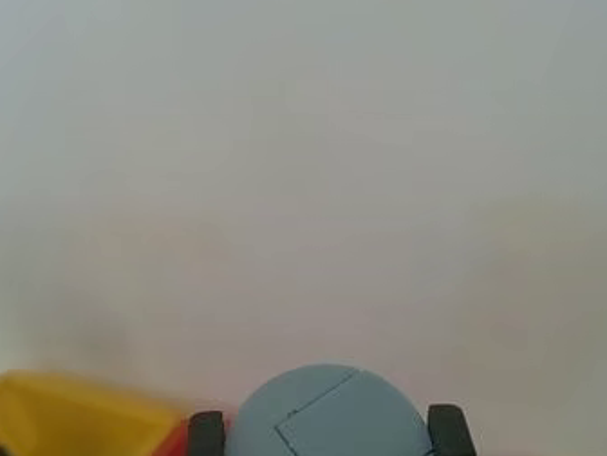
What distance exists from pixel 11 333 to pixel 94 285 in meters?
0.127

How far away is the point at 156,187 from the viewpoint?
1.299 ft

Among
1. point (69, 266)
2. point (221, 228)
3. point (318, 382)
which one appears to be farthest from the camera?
point (69, 266)

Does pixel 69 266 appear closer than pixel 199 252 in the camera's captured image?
No

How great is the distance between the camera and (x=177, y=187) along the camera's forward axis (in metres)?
0.388

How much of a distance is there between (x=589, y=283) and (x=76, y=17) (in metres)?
0.273

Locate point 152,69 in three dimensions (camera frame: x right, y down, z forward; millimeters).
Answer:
(-74, -77, 354)

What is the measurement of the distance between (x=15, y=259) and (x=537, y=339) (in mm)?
351

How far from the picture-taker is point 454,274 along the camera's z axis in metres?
0.339

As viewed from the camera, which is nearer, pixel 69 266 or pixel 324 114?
pixel 324 114

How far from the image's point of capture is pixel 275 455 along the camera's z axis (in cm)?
15.6

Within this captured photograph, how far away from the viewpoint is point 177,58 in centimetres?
34.5

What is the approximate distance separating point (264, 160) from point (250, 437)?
21.0 centimetres

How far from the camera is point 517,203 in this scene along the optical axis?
30.5cm

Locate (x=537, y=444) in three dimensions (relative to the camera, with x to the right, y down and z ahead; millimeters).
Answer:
(125, 115, 371)

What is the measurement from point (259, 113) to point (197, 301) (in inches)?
5.54

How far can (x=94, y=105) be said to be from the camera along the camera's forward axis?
38.3 cm

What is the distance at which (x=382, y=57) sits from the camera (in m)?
0.298

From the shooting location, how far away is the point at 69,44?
36.9cm

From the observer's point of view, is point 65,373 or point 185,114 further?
point 65,373

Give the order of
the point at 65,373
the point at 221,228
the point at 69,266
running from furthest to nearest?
the point at 65,373 > the point at 69,266 > the point at 221,228

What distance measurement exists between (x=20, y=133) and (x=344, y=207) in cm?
20.5

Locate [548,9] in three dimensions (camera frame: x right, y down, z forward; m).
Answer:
(0.087, -0.077, 0.259)
